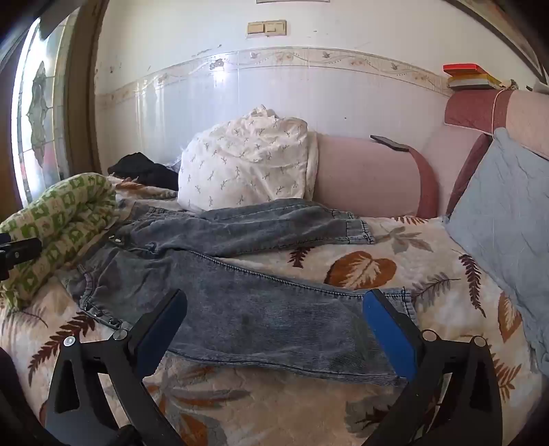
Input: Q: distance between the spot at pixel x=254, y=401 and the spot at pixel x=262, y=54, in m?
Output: 1.004 m
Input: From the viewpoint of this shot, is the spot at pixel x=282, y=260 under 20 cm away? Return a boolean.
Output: false
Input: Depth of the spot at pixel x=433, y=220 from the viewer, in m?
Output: 0.520 m
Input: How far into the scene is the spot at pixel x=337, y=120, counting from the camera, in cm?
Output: 72.8 cm
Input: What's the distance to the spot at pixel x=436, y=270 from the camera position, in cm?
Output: 31.9 cm
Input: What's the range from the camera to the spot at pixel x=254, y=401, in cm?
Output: 15.7 cm
